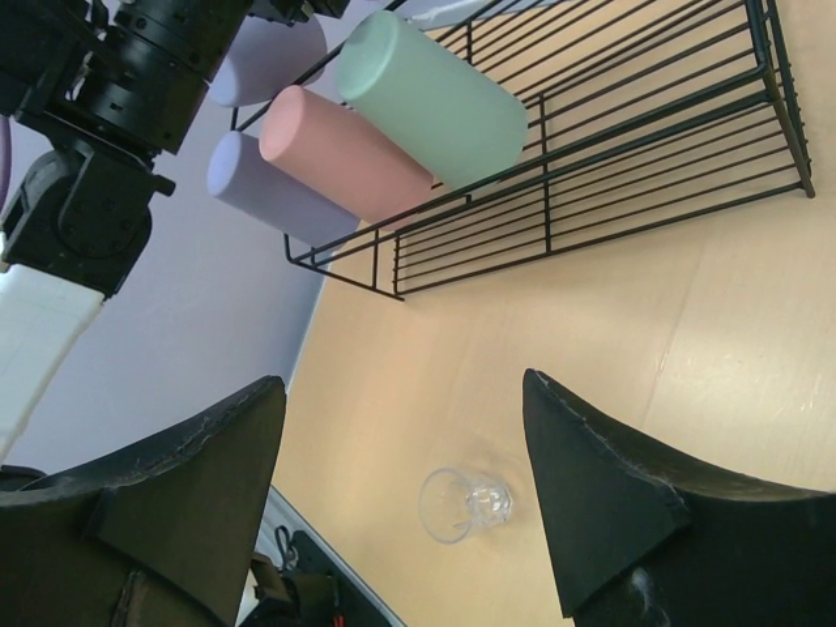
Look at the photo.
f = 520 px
[INFO] lateral correction for the pink cup at (315,140): 7.0 cm to the left
[INFO] fingertips → the sage green cup at (451,118): 24.6 cm
[INFO] the pink cup at (315,140) range from camera: 37.6 cm
